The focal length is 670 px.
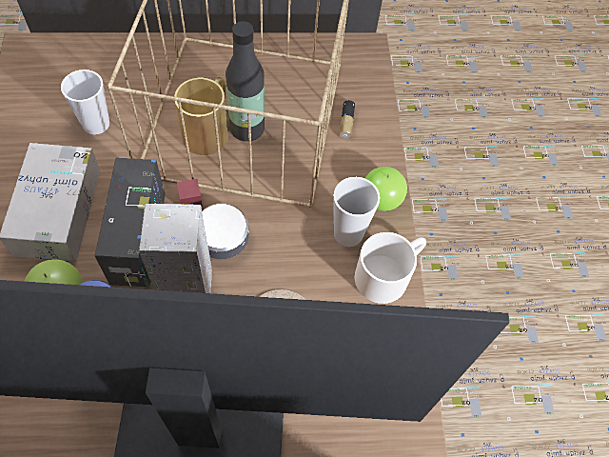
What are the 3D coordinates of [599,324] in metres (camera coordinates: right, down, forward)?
(0.857, 0.277, 1.929)

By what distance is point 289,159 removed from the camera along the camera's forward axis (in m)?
1.13

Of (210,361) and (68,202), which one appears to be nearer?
(210,361)

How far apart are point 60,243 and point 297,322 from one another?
55.7 cm

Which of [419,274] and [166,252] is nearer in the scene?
[166,252]

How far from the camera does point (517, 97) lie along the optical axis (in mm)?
2322

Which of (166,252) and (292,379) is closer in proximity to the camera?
(292,379)

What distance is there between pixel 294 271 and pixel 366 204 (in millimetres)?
152

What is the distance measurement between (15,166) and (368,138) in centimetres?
59.3

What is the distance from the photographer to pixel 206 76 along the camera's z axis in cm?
120.5

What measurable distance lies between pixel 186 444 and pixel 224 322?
0.40 metres

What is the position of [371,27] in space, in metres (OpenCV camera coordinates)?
(0.145, -0.435, 1.438)

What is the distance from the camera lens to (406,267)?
101.5 cm

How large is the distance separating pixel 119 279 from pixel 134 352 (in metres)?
0.38

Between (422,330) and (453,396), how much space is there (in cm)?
136.0

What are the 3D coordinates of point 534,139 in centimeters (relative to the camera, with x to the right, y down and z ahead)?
(77.3, -29.9, 223.8)

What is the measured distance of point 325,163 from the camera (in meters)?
1.13

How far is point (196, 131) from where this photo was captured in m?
1.07

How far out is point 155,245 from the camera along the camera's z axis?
0.82 metres

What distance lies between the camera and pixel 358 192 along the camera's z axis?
100.6 centimetres

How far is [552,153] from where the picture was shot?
2.21m

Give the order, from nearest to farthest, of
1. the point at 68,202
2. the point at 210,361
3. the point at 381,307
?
the point at 381,307 → the point at 210,361 → the point at 68,202

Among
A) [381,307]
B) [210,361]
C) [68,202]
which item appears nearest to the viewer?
[381,307]
